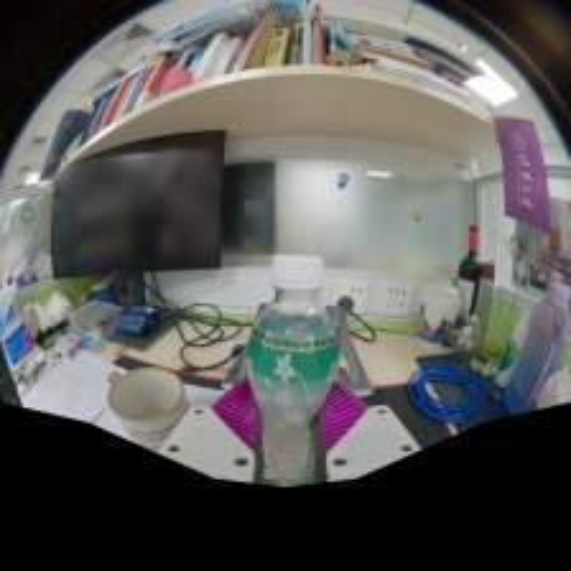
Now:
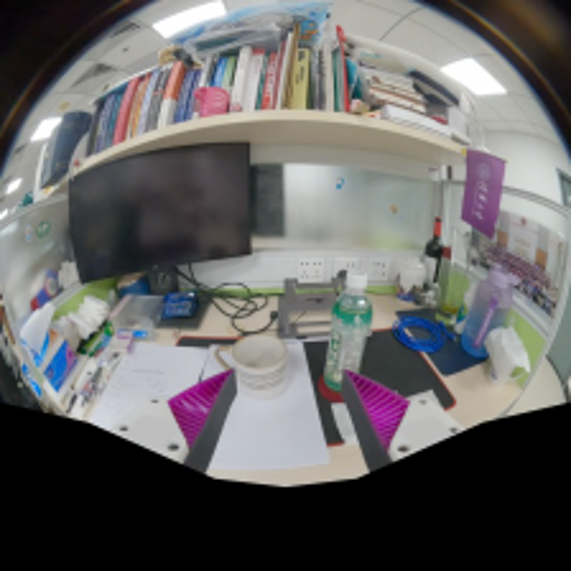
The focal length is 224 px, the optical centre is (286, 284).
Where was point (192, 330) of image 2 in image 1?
[137, 350]
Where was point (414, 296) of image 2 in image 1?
[443, 336]
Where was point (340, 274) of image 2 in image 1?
[340, 301]
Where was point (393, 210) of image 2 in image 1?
[416, 217]
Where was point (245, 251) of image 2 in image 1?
[215, 262]
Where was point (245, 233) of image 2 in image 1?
[216, 239]
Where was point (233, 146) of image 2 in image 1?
[206, 135]
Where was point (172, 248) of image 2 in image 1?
[132, 251]
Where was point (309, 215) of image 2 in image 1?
[303, 222]
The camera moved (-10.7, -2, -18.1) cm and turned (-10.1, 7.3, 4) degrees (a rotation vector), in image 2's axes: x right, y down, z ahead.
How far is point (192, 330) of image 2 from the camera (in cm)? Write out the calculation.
Same point in image 1: (137, 350)
Lens distortion: too large to triangulate
Depth by eye ≈ 54.1 cm
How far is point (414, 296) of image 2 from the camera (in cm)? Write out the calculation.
Same point in image 1: (443, 336)
Lens distortion: too large to triangulate
Depth by eye ≈ 62.4 cm
